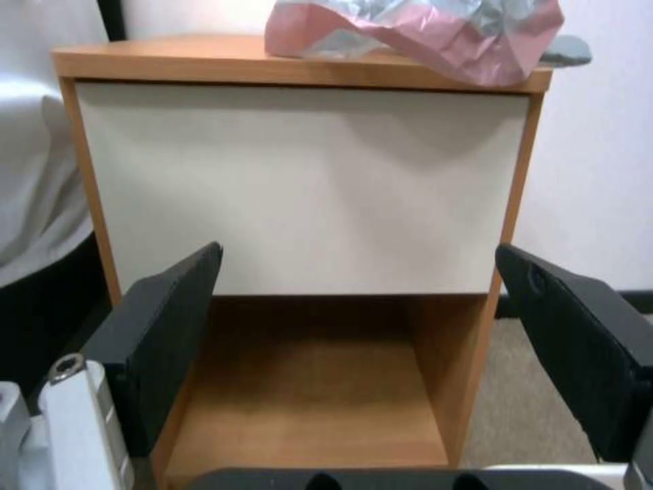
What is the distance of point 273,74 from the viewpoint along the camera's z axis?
0.238m

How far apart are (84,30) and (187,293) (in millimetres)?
435

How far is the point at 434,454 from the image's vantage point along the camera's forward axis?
446 mm

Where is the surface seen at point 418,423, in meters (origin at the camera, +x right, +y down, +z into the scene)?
(0.132, 0.193, 0.479)

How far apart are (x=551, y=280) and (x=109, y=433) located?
0.106 metres

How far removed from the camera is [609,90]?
59.3cm

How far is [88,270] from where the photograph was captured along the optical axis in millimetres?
401

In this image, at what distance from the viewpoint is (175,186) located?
275mm

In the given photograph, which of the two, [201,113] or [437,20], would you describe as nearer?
[437,20]

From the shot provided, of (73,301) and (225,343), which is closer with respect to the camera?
(73,301)

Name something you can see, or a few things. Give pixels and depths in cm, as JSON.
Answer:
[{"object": "bag", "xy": [422, 31], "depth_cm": 19.6}, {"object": "counter", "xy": [163, 62], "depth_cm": 23.3}]

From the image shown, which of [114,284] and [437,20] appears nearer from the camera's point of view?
[437,20]

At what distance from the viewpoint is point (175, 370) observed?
3.62 inches

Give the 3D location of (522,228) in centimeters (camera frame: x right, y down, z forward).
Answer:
(40.4, -2.6, 68.7)

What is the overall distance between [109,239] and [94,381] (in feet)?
0.866

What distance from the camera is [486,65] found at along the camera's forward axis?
219mm

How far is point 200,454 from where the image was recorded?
0.445 meters

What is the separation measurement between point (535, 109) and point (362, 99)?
140 mm
